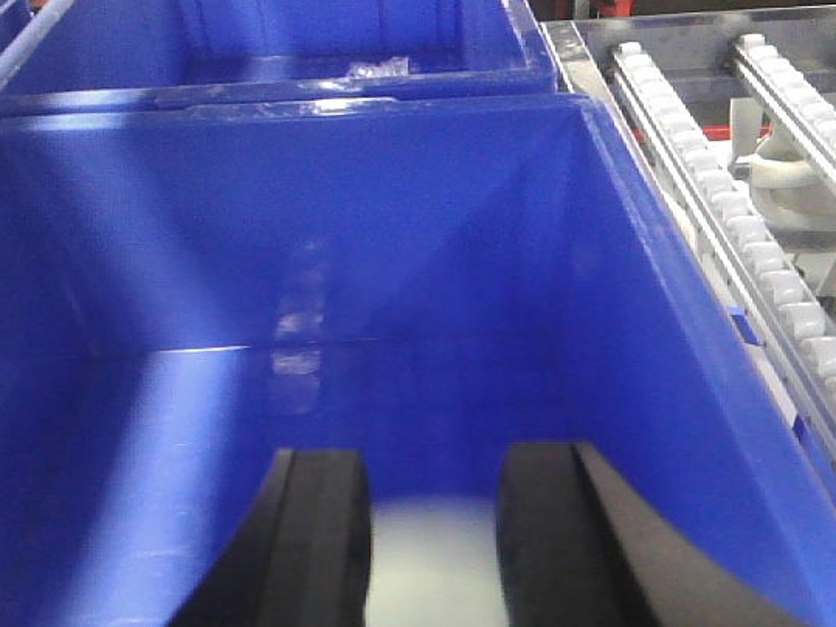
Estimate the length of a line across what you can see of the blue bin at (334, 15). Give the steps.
Real size ≈ 34.1 cm
Edge pixels: (26, 32), (526, 6)
Size in the image = √((526 - 26)² + (32 - 6)²) = 501 px
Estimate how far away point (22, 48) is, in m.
0.49
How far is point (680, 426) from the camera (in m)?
0.30
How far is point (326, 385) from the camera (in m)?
0.50
